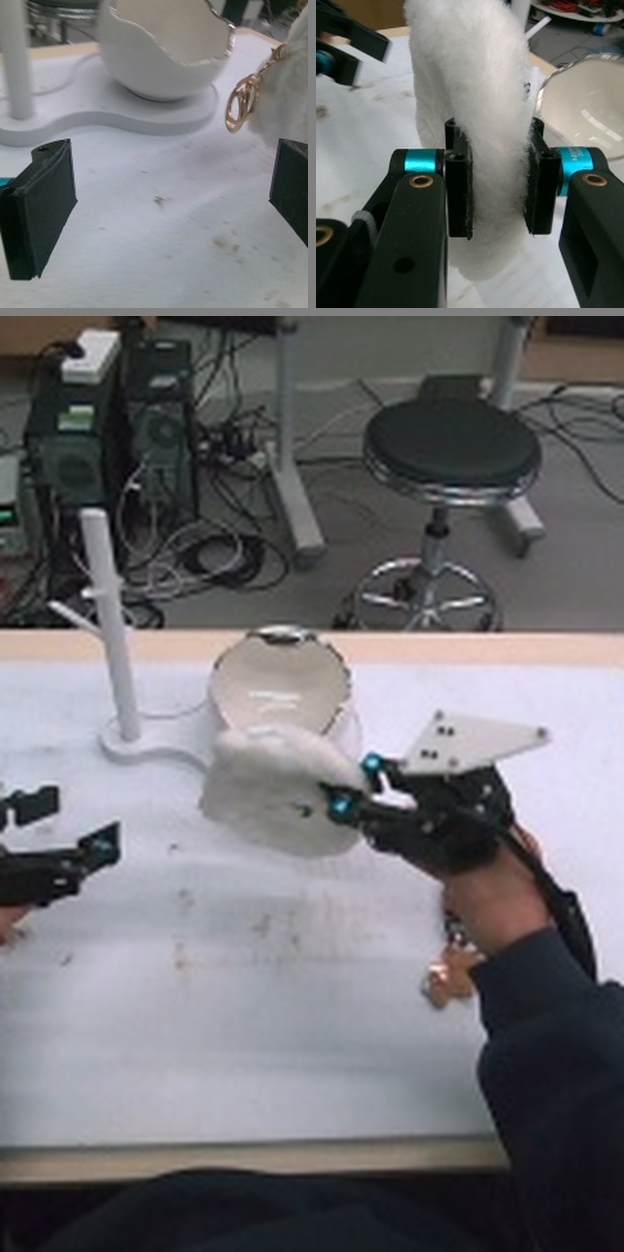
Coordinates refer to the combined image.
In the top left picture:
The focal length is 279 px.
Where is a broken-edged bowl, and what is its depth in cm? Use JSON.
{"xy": [166, 51], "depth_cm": 22.5}
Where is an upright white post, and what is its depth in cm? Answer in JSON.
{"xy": [14, 58], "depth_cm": 19.7}
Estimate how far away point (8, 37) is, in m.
0.188
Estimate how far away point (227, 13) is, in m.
1.300
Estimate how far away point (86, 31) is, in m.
2.114
